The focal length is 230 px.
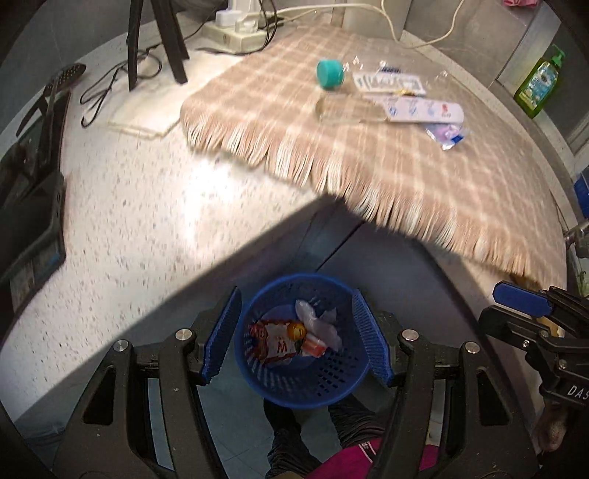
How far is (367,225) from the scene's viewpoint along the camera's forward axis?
0.301 meters

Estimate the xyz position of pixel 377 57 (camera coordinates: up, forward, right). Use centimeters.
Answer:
(32.2, 30.3, 15.1)

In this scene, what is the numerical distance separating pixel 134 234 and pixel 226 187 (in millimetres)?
78

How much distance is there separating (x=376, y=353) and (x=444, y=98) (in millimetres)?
427

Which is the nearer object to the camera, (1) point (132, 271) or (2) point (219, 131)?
(1) point (132, 271)

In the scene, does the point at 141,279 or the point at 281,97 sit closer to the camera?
the point at 141,279

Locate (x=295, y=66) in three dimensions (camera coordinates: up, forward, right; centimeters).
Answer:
(21.1, 23.2, 0.0)

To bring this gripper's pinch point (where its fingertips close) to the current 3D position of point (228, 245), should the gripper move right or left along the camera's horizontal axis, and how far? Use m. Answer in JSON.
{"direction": "left", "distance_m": 0.043}

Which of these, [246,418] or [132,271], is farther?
[246,418]

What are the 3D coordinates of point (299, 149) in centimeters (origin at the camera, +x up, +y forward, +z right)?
(6.3, 16.2, 0.3)

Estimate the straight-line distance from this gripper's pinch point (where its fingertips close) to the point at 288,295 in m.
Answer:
0.383

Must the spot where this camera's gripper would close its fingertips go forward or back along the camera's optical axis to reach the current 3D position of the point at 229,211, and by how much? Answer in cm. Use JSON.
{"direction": "forward", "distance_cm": 2.1}

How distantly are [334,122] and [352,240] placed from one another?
0.206 meters

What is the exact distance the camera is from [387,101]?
0.630 feet

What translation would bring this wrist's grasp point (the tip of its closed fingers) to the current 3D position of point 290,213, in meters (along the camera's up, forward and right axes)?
(0.048, 0.028, -0.003)

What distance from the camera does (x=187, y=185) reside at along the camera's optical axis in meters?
0.155

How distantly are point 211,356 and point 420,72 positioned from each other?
53.2 centimetres

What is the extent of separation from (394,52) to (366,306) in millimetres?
525

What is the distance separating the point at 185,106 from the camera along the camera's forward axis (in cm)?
16.6

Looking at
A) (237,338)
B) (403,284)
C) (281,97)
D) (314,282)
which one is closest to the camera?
(281,97)

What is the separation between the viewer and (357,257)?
1.213 feet

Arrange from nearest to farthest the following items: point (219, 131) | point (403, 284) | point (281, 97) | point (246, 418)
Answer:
point (219, 131), point (281, 97), point (403, 284), point (246, 418)

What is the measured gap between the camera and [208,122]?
16.1 cm

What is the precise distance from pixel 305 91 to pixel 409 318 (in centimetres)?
36.8

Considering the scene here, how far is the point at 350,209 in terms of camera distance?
0.167 meters

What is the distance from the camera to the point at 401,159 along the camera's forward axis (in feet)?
0.602

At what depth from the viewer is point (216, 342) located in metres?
0.077
